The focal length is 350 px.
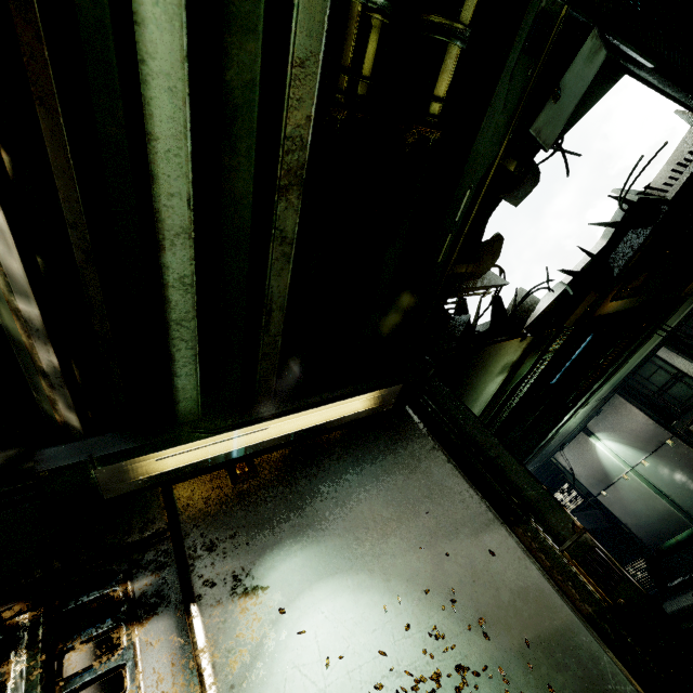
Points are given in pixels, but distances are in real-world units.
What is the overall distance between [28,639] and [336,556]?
3.75ft

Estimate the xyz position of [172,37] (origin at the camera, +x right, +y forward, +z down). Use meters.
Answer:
(-0.39, 0.78, -0.70)

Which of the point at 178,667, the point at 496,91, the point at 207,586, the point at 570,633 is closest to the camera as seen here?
the point at 178,667

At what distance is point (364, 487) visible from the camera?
1949 millimetres

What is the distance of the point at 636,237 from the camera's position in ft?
13.5

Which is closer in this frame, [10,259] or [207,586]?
[10,259]

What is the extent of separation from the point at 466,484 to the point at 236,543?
1.35 metres

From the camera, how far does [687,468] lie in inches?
379

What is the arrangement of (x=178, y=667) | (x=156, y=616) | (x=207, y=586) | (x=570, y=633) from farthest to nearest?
(x=570, y=633)
(x=207, y=586)
(x=156, y=616)
(x=178, y=667)

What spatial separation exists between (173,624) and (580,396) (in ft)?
31.0

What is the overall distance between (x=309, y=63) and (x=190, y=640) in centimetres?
194

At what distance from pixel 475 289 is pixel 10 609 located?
3.20 metres

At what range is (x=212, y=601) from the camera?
4.60ft

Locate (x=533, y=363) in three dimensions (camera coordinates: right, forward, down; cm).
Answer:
(264, 491, 24)

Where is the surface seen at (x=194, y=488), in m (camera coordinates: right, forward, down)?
(-0.76, 1.73, 0.71)

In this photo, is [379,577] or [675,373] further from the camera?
[675,373]

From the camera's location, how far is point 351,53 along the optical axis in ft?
3.42

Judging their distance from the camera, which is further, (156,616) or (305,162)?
(156,616)

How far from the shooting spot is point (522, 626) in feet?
5.21

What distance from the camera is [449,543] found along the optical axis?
181 cm

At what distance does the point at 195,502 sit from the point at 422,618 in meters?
1.17

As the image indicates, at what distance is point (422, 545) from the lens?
177 cm

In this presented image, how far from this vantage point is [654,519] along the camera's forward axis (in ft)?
34.3
